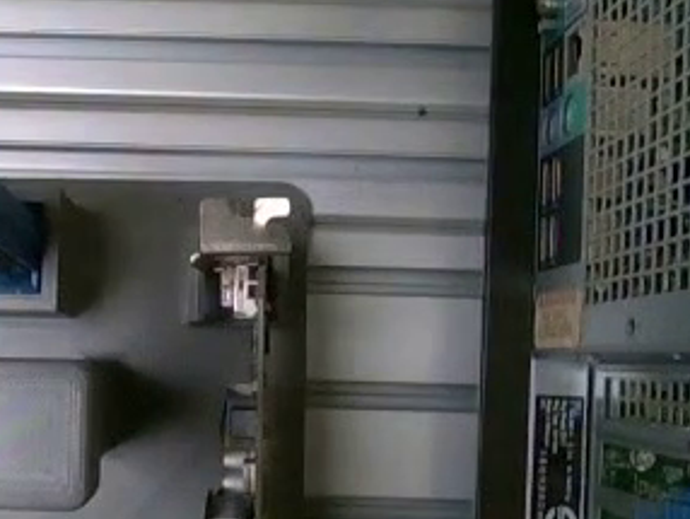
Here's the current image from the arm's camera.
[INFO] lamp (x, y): no lamp in view
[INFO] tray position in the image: 131,298
